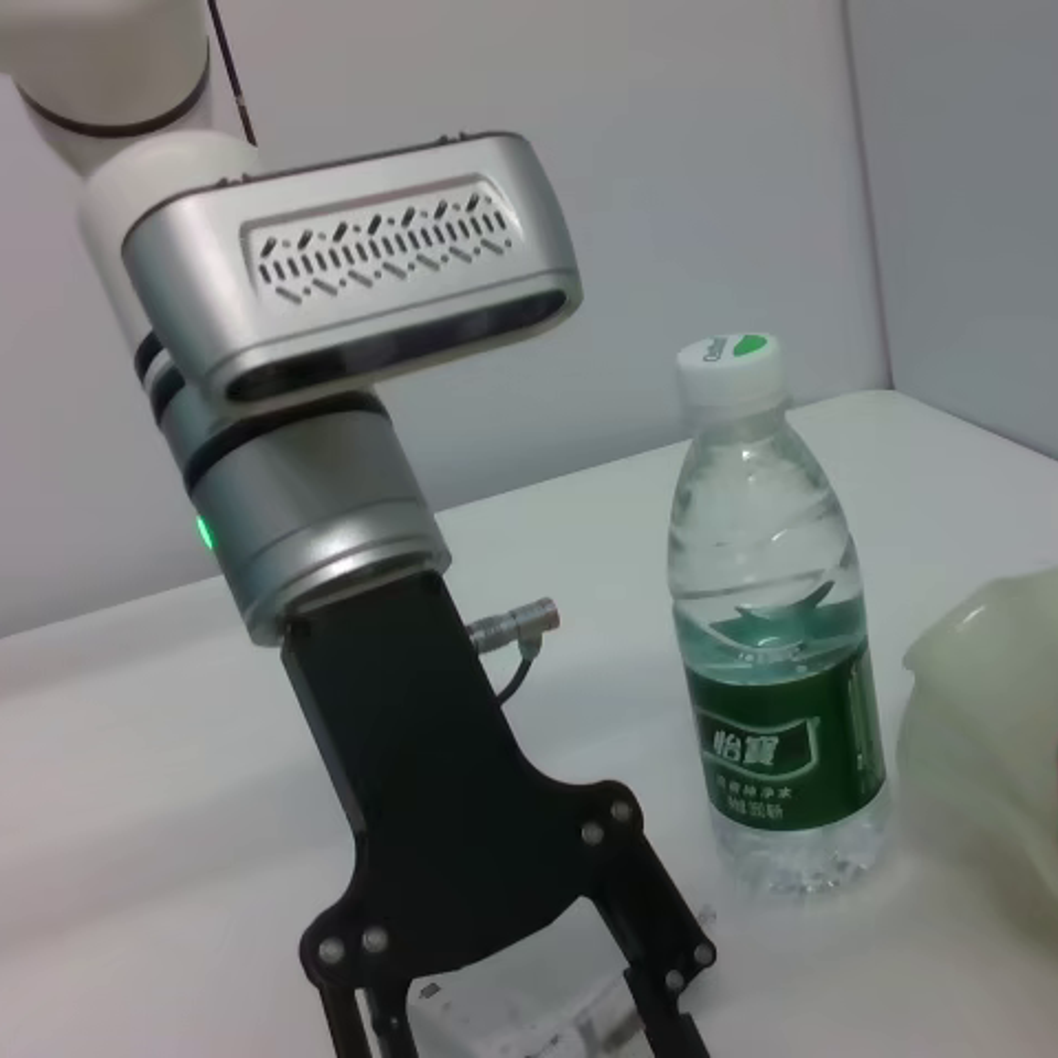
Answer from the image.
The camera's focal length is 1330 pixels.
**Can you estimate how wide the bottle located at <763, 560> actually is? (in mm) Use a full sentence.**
Side to side, the width of the bottle located at <763, 560> is about 57 mm.

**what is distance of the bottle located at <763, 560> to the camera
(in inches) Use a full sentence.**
The z-distance from the camera to the bottle located at <763, 560> is 15.4 in.

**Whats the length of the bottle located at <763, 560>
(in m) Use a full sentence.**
The maximum extent of the bottle located at <763, 560> is roughly 0.178 m.

